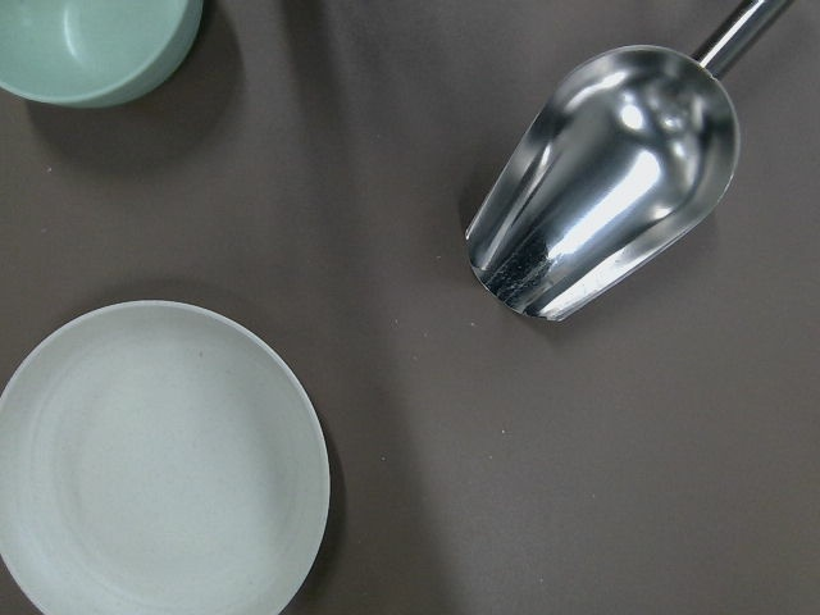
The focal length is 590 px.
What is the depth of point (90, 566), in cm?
34.7
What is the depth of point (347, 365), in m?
0.341
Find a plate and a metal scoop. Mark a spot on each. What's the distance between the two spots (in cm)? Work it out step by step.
Plate: pixel (160, 463), depth ≈ 34.9 cm
Metal scoop: pixel (601, 180), depth ≈ 30.3 cm
Gap across the image ≈ 29.1 cm
Depth gap = 34.9 - 30.3 = 4.6 cm
Straight-line distance = sqrt(gap across the image^2 + depth gap^2) = sqrt(29.1^2 + 4.6^2) = 29.5 cm
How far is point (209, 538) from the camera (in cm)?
34.7
